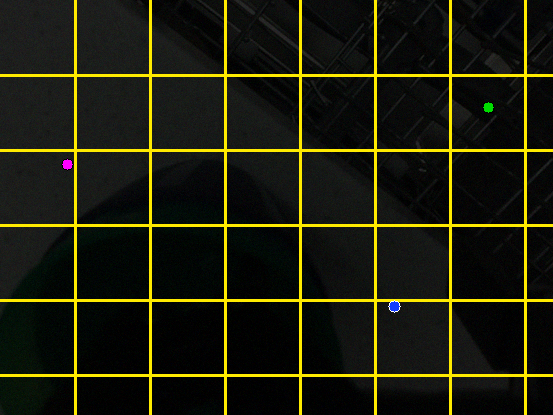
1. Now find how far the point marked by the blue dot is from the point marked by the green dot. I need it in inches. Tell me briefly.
Straight line: 13.2in.
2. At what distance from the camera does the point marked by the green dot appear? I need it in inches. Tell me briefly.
Maybe 19.7in.
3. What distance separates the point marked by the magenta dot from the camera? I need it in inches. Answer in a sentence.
That's 8.0in.
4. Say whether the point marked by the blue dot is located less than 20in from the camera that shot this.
Yes.
